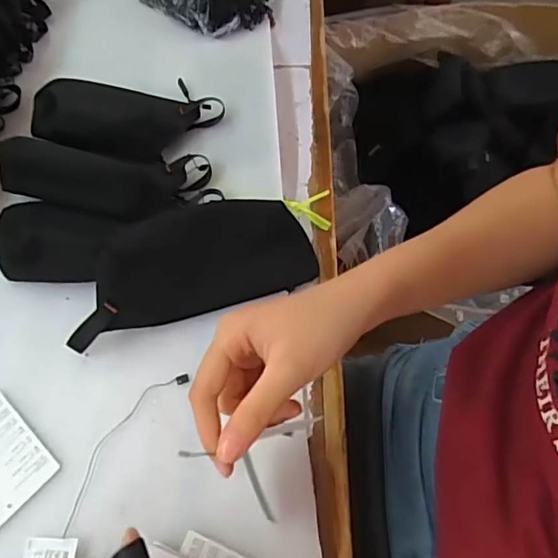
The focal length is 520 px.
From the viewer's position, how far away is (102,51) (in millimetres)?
614

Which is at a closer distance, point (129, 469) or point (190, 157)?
point (129, 469)

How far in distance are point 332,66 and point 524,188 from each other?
52.5 centimetres

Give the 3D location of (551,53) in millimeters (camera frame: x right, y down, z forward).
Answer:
(517, -432, 988)

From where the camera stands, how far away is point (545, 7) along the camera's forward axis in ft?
3.061

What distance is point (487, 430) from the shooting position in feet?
1.120

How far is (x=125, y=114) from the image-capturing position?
512mm

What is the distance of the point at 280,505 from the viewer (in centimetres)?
38.9

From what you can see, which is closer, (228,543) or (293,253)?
(228,543)

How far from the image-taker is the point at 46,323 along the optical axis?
0.464m

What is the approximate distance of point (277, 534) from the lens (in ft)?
1.254

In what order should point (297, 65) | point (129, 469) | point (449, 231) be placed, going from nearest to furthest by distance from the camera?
point (449, 231) → point (129, 469) → point (297, 65)

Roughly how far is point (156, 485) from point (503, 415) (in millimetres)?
253

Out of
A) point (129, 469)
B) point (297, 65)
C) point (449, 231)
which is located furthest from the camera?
point (297, 65)

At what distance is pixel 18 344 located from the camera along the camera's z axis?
1.496ft

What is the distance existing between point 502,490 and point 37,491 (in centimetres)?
33.1

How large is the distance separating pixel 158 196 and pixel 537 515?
0.376m

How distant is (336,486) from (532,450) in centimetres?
15.7

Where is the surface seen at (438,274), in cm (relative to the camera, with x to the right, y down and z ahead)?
(10.1, -0.4, 33.6)

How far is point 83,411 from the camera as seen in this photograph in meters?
0.429

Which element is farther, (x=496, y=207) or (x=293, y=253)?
(x=293, y=253)

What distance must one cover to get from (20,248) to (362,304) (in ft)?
1.099

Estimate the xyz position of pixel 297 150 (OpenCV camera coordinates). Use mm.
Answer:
(19, -142, 559)
